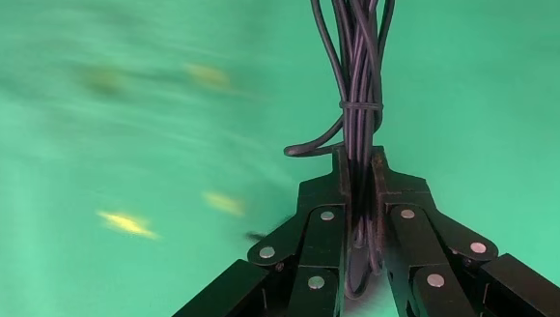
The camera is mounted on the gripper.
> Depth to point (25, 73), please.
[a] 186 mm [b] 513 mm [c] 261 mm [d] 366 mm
c
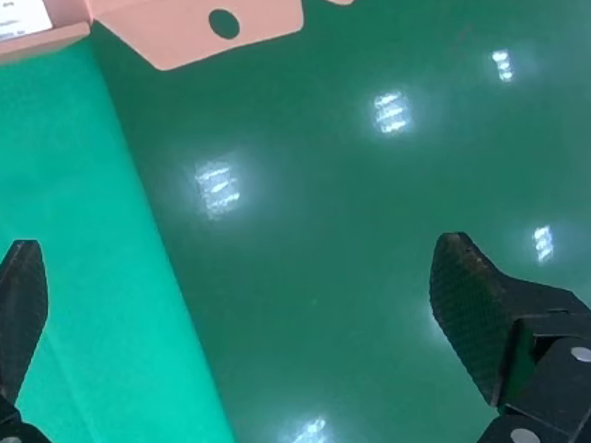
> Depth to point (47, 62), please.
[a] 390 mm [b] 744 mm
a
